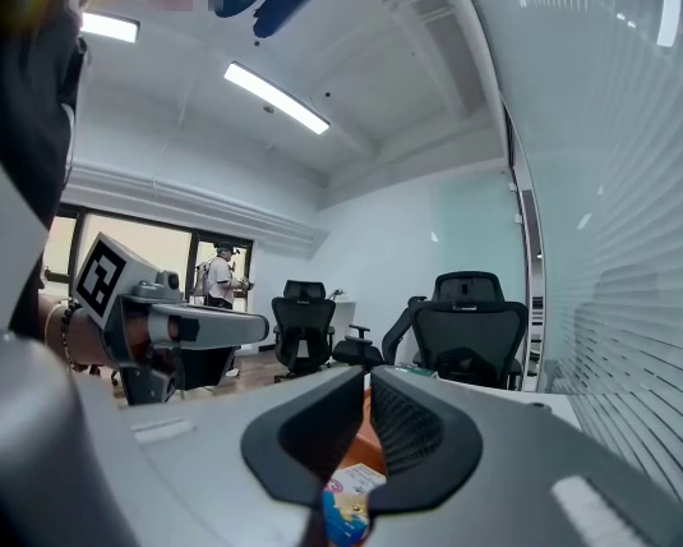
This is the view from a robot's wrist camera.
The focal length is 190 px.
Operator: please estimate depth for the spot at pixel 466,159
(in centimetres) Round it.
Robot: approx. 180 centimetres
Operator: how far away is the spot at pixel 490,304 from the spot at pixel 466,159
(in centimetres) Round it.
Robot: approx. 211 centimetres
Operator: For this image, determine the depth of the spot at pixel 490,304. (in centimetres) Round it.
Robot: approx. 62 centimetres
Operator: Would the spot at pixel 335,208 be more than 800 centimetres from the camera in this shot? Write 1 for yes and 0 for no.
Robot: 0
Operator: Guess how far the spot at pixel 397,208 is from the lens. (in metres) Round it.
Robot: approx. 2.43 metres
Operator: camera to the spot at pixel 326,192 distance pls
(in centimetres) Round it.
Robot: approx. 374 centimetres
